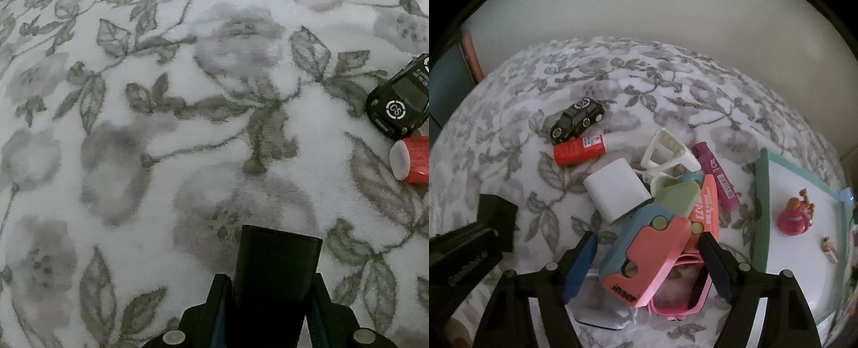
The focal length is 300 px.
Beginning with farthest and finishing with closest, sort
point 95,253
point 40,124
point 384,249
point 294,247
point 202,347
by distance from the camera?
1. point 40,124
2. point 95,253
3. point 384,249
4. point 294,247
5. point 202,347

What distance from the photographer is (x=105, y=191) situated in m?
0.161

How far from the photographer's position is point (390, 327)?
11.4cm

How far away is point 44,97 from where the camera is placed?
196 millimetres

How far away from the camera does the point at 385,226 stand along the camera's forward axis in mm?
131

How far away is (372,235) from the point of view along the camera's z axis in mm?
131

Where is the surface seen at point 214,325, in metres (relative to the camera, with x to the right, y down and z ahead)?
(-0.001, 0.043, 0.077)

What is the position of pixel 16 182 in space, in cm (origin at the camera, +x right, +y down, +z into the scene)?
(-14.3, 0.1, 17.6)

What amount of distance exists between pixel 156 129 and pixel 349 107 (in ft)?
0.367

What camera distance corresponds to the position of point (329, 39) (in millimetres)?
173

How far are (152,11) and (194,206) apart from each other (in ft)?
0.528

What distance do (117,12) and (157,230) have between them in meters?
0.187

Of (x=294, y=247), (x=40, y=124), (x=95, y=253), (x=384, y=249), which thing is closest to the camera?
(x=294, y=247)

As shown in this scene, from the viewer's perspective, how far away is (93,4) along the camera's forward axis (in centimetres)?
22.8

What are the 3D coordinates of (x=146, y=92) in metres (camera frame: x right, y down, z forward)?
(-0.044, -0.052, 0.178)

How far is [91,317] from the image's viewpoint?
0.457 feet

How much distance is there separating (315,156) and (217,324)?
0.103m

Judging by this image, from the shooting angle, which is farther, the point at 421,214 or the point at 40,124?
the point at 40,124

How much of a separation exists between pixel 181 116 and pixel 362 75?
11.4cm

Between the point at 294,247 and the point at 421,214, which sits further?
the point at 421,214

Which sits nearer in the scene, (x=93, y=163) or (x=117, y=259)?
(x=117, y=259)

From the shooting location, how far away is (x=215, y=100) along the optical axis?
0.168 metres

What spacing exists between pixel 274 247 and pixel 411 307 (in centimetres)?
9.5
